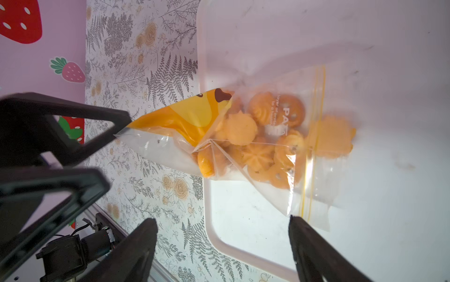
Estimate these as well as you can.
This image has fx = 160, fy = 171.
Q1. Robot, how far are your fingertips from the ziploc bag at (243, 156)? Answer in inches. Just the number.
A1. 3.8

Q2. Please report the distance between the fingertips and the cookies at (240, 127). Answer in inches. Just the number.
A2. 4.2

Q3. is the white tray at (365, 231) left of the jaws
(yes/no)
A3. no

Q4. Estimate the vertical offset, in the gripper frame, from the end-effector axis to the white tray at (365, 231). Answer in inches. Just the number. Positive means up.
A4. -2.5

